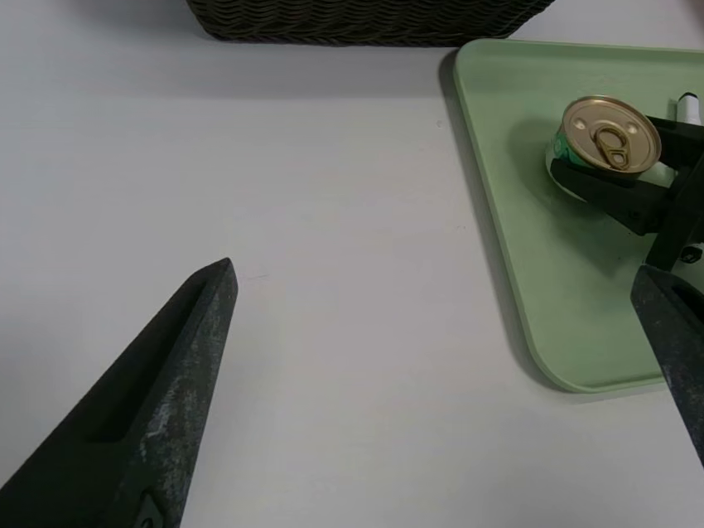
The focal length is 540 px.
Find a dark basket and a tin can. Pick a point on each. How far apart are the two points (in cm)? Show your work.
Dark basket: at (386, 20), depth ≈ 35.9 cm
Tin can: at (607, 140), depth ≈ 34.2 cm
Difference across the image ≈ 16.6 cm
Depth difference = 35.9 − 34.2 = 1.7 cm
Straight-line distance = √(difference across the image² + depth difference²) = √(16.6² + 1.7²) = 16.7 cm
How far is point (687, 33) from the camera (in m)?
0.479
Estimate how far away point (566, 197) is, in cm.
36.6
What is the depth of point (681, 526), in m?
0.293
